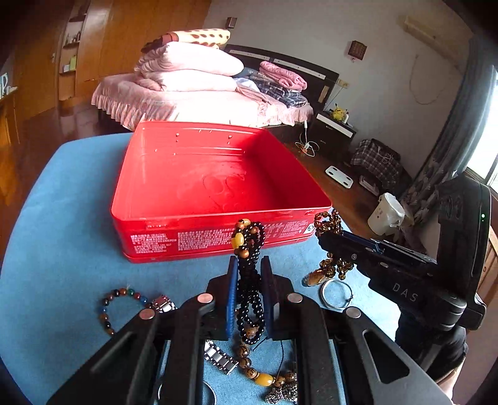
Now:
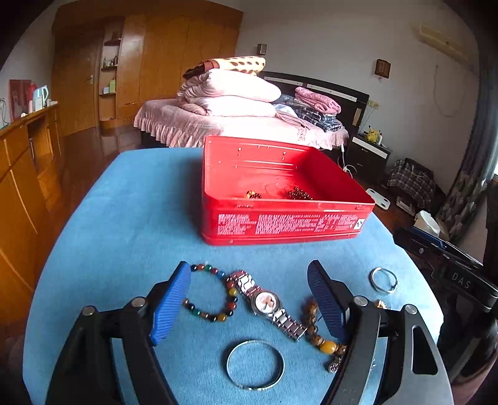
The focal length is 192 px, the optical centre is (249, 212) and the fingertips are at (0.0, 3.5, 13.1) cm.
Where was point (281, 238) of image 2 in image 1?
[211, 252]
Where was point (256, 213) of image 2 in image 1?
[174, 231]
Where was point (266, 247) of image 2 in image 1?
[194, 262]
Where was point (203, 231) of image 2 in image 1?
[123, 249]
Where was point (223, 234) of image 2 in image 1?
[142, 252]
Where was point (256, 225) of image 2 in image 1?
[176, 242]
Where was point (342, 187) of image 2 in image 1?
[294, 179]
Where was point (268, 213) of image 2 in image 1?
[188, 230]
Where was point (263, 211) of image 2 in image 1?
[181, 229]
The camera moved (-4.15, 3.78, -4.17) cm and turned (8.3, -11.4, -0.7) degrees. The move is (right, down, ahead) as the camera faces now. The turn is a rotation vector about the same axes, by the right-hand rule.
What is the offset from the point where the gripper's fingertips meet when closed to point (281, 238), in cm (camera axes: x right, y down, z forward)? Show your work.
Same point in image 1: (211, 252)
Lens distortion: small
With the camera's turn undone = (211, 252) rotated by (-8.3, 11.4, 0.7) degrees = (248, 281)
Disparity in y = 281 - 238 = 43 px
Pixels from centre = 281 - 212 = 69 px
Depth = (focal length · move down - pixels from centre · move ahead) / disparity = (192 · 3.78 - 69 · (-4.17)) / 43 = (725.76 - (-287.73)) / 43 = 1013.49 / 43 = 23.6 cm
Right of the camera = (x - centre x) · depth / focal length = (281 - 249) · 23.6 / 192 = 3.9 cm
Down from the camera = (y - centre y) · depth / focal length = (238 - 212) · 23.6 / 192 = 3.2 cm
From the fingertips = (right, down, depth) - fingertips = (3.9, 3.2, 23.6) - (0.0, 3.5, 13.1) = (3.9, -0.3, 10.5) cm
Between the fingers? no
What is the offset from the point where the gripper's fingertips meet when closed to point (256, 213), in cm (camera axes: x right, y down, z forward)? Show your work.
Same point in image 1: (174, 231)
Lens distortion: small
With the camera's turn undone = (174, 231) rotated by (-8.3, 11.4, 0.7) degrees = (214, 257)
Disparity in y = 257 - 213 = 44 px
Pixels from centre = 257 - 212 = 45 px
Depth = (focal length · move down - pixels from centre · move ahead) / disparity = (192 · 3.78 - 45 · (-4.17)) / 44 = (725.76 - (-187.65)) / 44 = 913.41 / 44 = 20.8 cm
Right of the camera = (x - centre x) · depth / focal length = (256 - 249) · 20.8 / 192 = 0.8 cm
Down from the camera = (y - centre y) · depth / focal length = (213 - 212) · 20.8 / 192 = 0.1 cm
From the fingertips = (right, down, depth) - fingertips = (0.8, 0.1, 20.8) - (0.0, 3.5, 13.1) = (0.8, -3.4, 7.7) cm
Between the fingers? no
